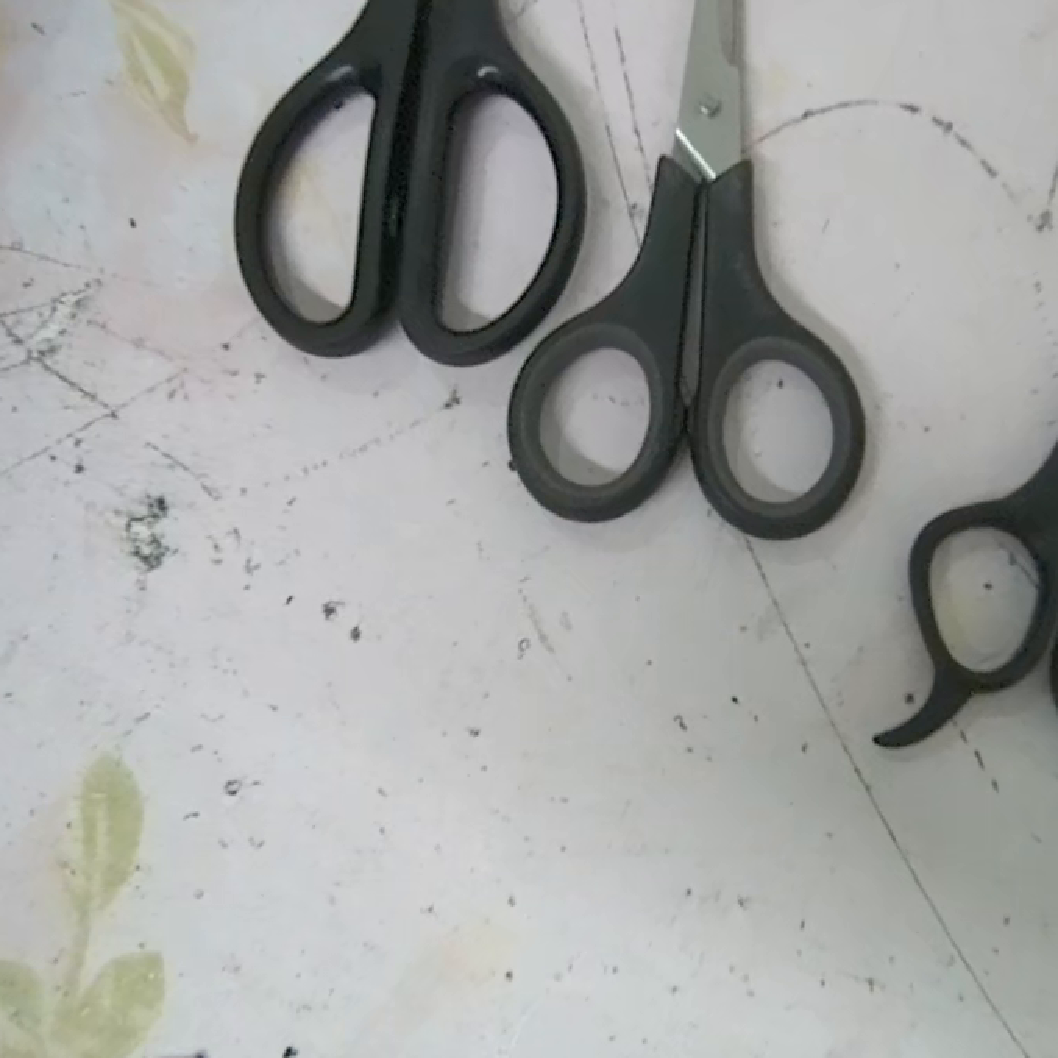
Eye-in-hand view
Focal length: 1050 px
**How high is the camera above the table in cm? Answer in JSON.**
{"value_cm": 19.2}

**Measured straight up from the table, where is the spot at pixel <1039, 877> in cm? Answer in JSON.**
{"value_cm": 0.0}

